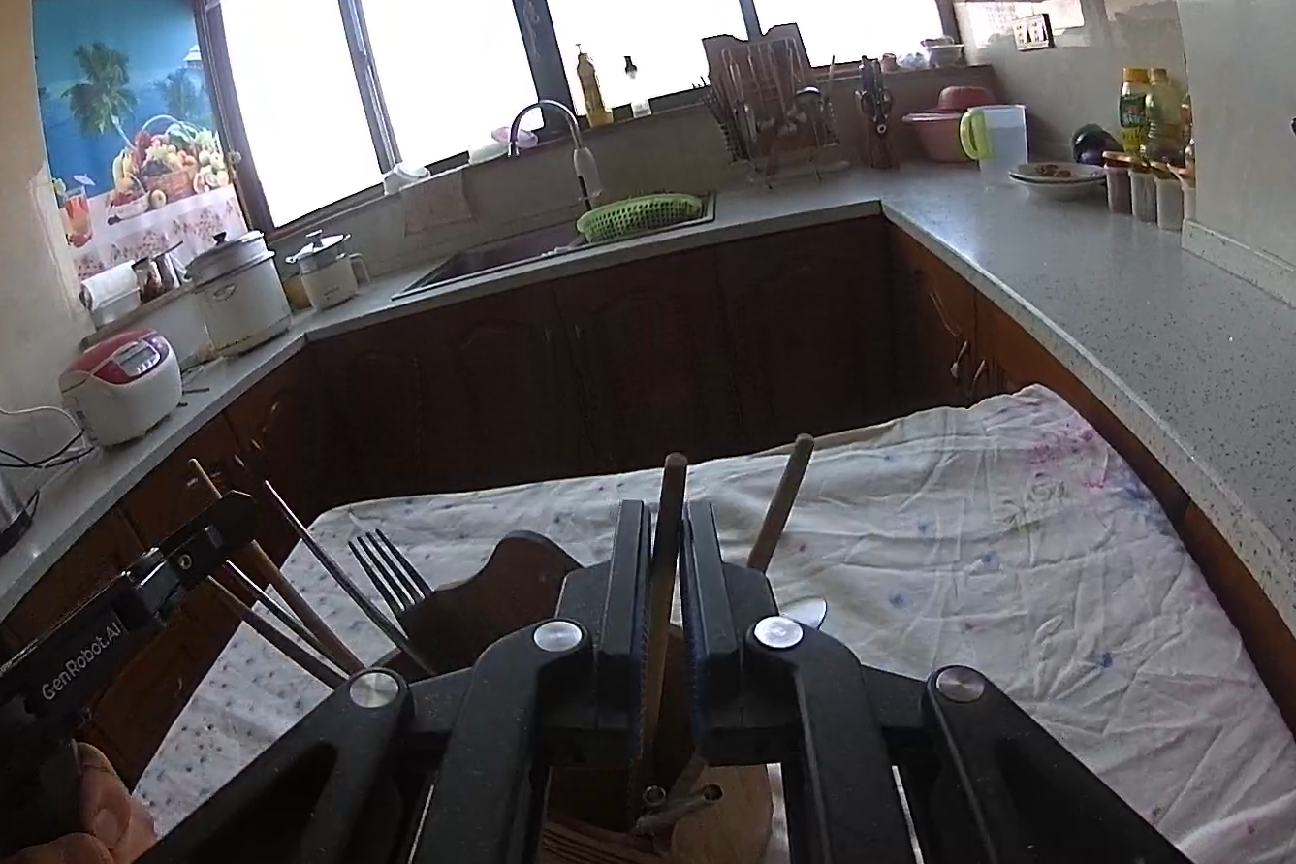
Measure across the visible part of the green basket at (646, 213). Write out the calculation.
True size ≈ 27.7 cm
Edge pixels: (579, 230), (702, 199)
Apparent size = √((702 − 579)² + (230 − 199)²) = 127 px
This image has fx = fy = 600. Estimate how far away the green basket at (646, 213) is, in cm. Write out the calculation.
Distance from the camera = focal length × true size / apparent size = 600 × 27.7 / 127 = 130.9 cm
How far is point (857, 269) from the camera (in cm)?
109.5
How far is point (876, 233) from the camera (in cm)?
106.0
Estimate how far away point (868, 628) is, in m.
0.300
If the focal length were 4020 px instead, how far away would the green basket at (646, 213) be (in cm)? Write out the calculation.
Distance from the camera = focal length × true size / apparent size = 4020 × 27.7 / 127 = 876.8 cm
